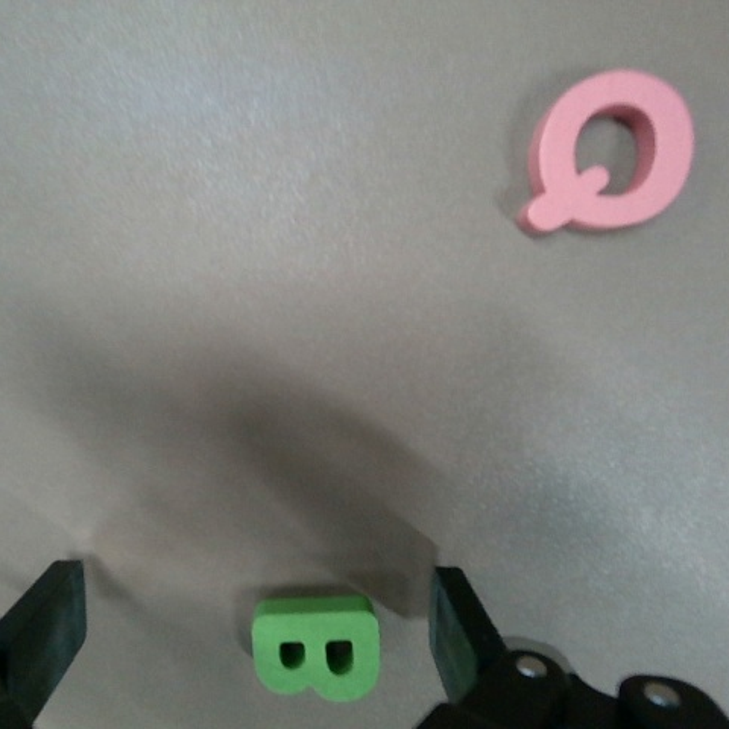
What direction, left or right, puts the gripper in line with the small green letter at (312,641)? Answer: From what I can see, right.
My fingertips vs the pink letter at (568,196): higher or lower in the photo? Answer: In the photo, the fingertips appear lower than the pink letter at (568,196).
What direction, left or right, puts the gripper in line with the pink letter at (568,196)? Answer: From what I can see, right.
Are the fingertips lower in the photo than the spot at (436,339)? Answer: Yes.
